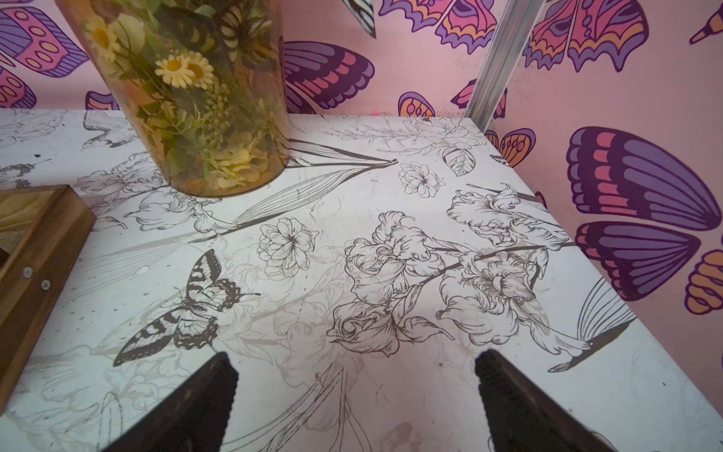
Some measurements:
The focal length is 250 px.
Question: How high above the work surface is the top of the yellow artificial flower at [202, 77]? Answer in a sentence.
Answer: Measured up from the work surface, the highest point of the yellow artificial flower at [202, 77] is at 125 mm.

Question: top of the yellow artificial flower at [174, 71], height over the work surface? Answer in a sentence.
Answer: Measured up from the work surface, the highest point of the yellow artificial flower at [174, 71] is at 123 mm.

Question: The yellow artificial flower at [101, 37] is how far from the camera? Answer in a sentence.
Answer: In camera coordinates, the yellow artificial flower at [101, 37] has a depth of 170 mm.

